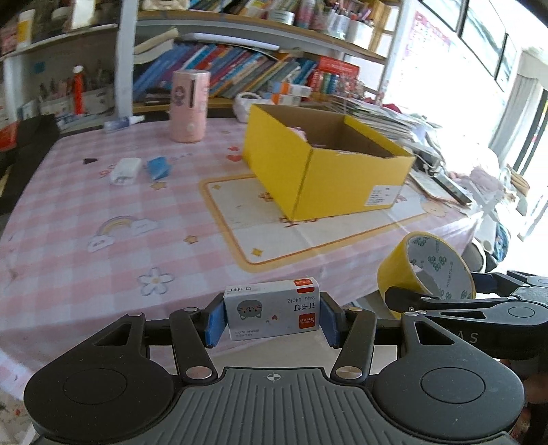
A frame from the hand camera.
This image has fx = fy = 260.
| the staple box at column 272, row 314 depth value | 13.2 cm. |
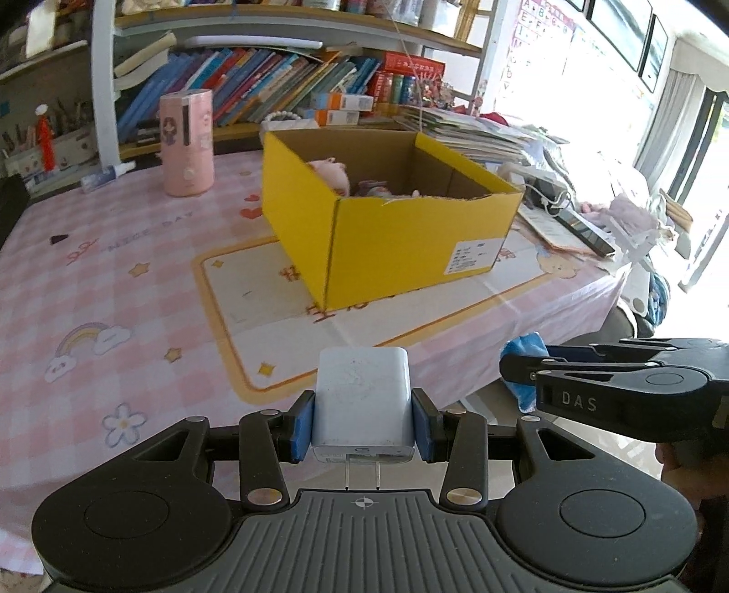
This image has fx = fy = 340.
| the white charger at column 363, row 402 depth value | 13.5 cm. |
